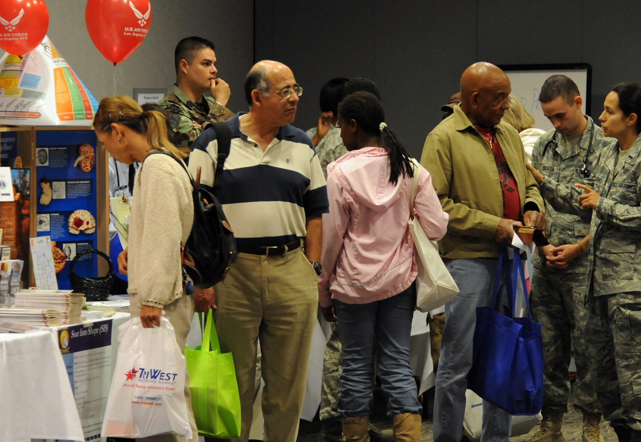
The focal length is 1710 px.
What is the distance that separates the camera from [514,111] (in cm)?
939

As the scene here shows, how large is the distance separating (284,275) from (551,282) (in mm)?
2216

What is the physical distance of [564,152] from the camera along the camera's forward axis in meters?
7.93

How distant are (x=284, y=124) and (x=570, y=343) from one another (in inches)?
97.6

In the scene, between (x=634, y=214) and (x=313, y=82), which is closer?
(x=634, y=214)

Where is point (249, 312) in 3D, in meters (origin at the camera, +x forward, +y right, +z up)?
(5.99, -0.25, -0.32)

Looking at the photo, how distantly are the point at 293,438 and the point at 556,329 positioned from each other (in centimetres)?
210

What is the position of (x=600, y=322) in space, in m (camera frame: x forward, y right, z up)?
(7.37, 1.21, -0.44)

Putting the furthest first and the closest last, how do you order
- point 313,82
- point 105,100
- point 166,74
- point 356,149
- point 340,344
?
1. point 313,82
2. point 166,74
3. point 340,344
4. point 356,149
5. point 105,100

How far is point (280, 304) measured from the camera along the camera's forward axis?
6.01 metres

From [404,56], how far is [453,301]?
9.03 m

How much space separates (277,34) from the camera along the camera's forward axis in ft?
55.2

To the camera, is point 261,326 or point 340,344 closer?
point 261,326

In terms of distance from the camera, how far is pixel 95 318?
6197 mm

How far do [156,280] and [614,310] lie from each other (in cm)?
255

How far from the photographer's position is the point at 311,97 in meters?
16.6

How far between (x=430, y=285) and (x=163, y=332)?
142cm

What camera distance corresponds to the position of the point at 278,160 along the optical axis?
605 centimetres

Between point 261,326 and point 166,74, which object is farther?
point 166,74

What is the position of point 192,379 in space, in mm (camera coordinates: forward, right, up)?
(5742, -431, -534)

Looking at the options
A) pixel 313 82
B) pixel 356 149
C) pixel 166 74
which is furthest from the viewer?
pixel 313 82

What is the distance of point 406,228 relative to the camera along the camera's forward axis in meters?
6.59

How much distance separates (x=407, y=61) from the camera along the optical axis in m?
15.7
